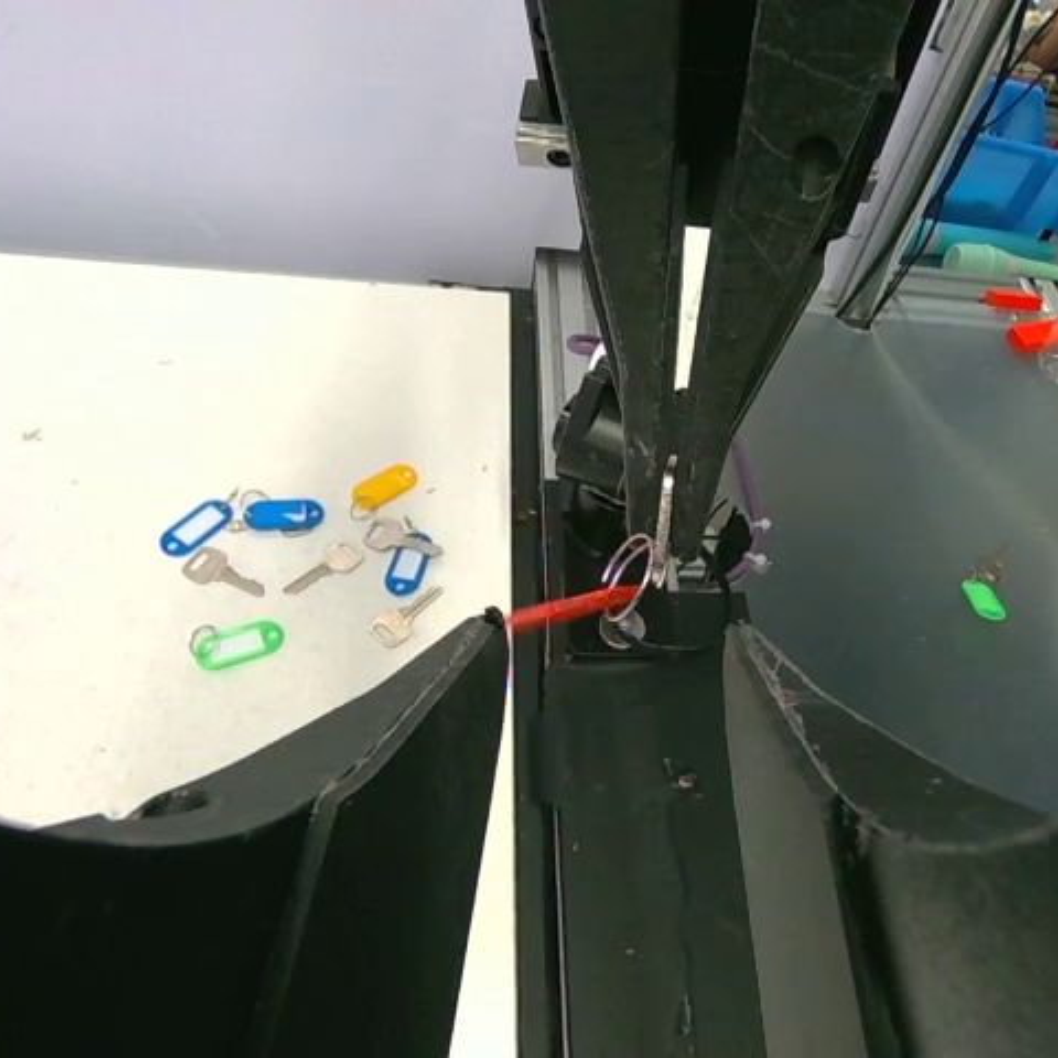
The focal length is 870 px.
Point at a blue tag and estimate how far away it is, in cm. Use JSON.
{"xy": [210, 516], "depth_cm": 55.7}
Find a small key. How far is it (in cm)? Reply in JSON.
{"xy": [342, 556], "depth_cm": 56.0}
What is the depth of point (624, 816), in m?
0.497
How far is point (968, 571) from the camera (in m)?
0.654
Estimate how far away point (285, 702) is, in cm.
49.8
